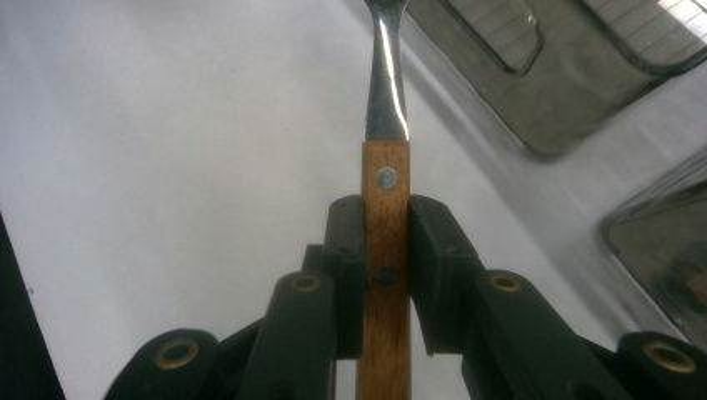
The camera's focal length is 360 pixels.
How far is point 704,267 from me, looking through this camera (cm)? 11.7cm or so.
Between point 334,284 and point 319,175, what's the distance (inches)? Somewhere around 4.5in.
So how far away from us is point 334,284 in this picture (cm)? 6.8cm.
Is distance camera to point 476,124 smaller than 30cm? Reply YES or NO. YES
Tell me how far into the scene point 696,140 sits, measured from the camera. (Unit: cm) Roughly 16.5cm.
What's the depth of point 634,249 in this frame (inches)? Point 634,249 sits about 5.6in away.
